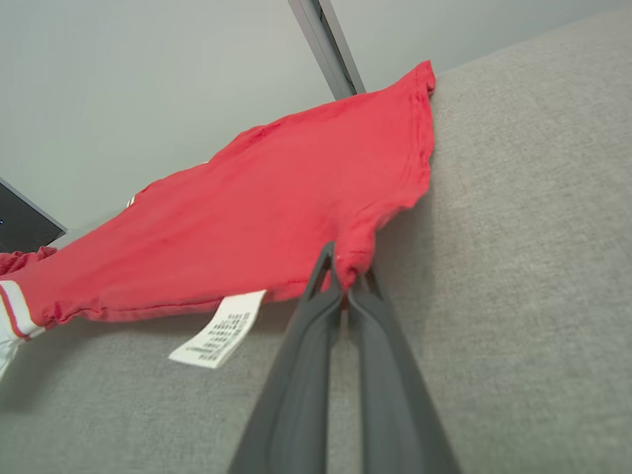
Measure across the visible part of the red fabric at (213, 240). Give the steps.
True size: about 28.9 cm
Endpoints: (30, 311), (428, 158)
Size in the image = sqrt((428 - 30)^2 + (311 - 158)^2) = 426 px
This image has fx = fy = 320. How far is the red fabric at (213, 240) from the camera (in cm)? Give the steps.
Depth = focal length * true size / size in the image = 320 * 28.9 / 426 = 21.7 cm
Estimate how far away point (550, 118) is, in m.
0.20
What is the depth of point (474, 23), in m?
0.53
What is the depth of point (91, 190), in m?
0.87
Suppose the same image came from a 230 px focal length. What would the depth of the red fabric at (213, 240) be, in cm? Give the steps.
Depth = focal length * true size / size in the image = 230 * 28.9 / 426 = 15.6 cm
